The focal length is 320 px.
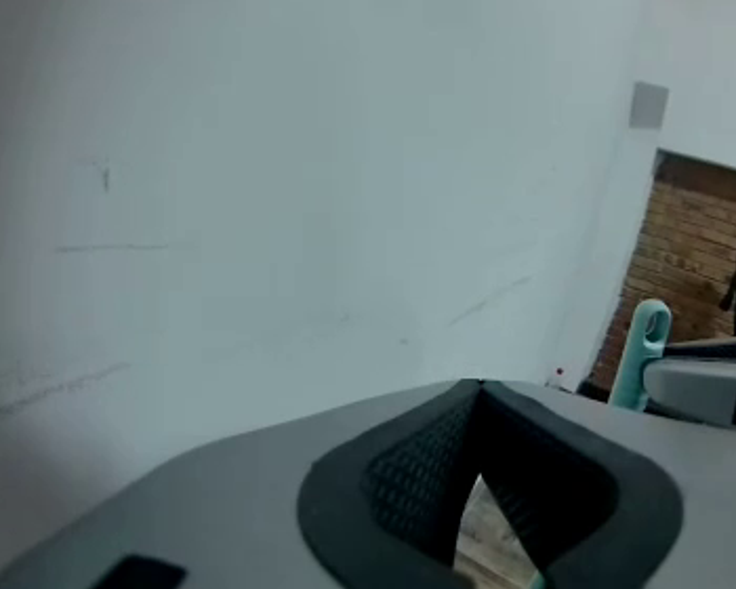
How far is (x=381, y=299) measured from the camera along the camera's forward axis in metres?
0.250

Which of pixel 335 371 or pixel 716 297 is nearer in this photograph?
pixel 335 371

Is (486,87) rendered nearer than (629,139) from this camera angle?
Yes

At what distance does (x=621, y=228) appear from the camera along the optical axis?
1050mm

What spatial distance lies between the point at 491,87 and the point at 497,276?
250 mm

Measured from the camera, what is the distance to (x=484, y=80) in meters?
0.214

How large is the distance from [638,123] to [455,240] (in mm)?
1336

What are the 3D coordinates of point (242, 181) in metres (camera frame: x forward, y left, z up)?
(0.144, 0.059, 0.049)

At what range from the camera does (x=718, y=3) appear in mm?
421

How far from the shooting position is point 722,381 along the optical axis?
0.291 feet

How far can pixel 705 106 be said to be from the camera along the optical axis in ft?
2.115

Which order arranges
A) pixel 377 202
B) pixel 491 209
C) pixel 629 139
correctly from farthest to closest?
pixel 629 139 > pixel 491 209 > pixel 377 202

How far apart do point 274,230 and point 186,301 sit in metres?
0.054

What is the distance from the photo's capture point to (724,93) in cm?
56.8

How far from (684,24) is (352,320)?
1.740 meters

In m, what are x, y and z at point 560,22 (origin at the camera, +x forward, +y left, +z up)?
(0.248, -0.216, 0.335)

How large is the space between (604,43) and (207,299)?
75.3 cm

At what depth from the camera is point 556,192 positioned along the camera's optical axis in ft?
1.517

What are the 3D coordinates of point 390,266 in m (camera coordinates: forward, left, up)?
(0.240, -0.016, 0.021)

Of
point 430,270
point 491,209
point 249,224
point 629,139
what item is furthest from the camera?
point 629,139

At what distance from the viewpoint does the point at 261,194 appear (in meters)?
0.153

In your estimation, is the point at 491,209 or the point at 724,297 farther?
the point at 724,297

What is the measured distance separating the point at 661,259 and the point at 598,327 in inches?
18.37
